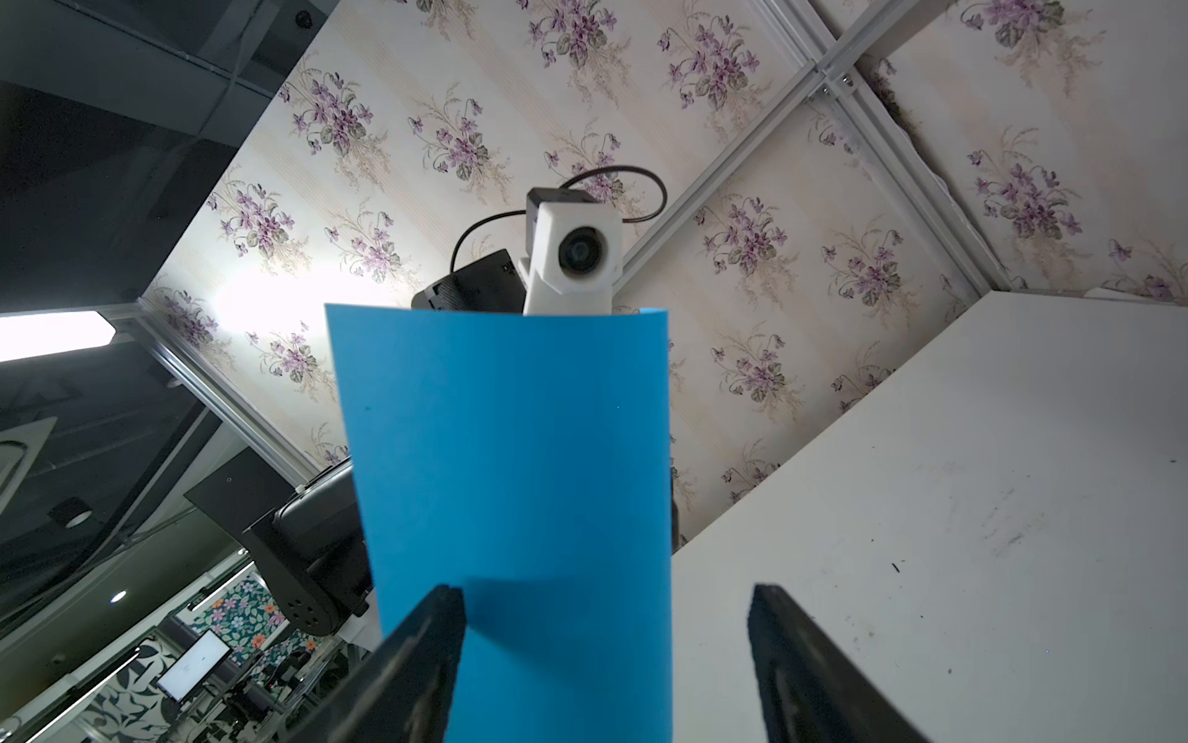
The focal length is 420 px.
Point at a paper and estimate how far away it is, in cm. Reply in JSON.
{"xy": [460, 524], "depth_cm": 9.1}
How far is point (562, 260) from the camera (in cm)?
17.1
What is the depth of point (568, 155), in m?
0.637
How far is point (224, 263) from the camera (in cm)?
69.1
